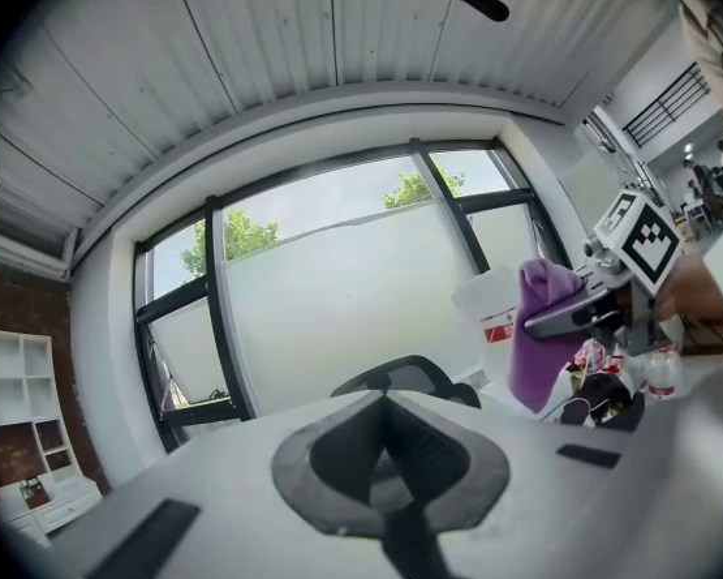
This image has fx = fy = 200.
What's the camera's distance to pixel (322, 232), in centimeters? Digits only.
129.7
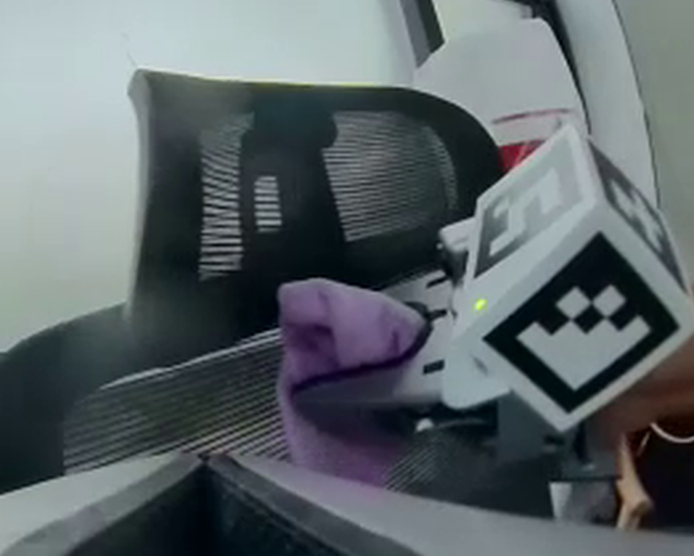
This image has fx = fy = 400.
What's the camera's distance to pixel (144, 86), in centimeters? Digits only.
16.4
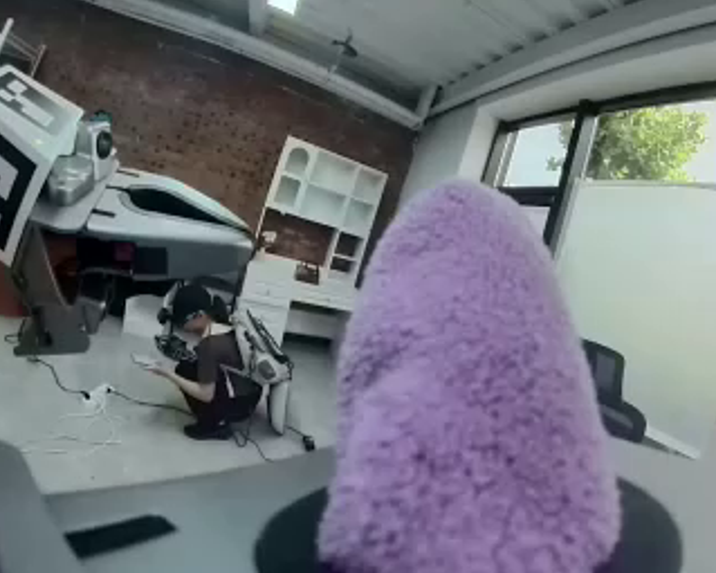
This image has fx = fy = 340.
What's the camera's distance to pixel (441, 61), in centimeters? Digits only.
254.5
